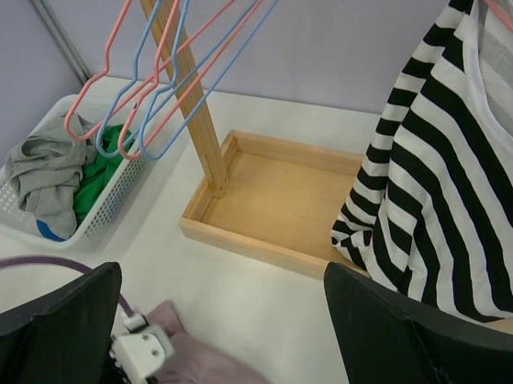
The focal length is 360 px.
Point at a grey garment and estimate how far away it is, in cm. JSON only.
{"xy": [43, 166], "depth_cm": 64.6}
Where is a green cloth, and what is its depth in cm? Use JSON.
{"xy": [98, 172], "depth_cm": 69.8}
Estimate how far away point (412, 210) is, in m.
0.425
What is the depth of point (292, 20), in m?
0.659
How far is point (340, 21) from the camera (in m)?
0.626
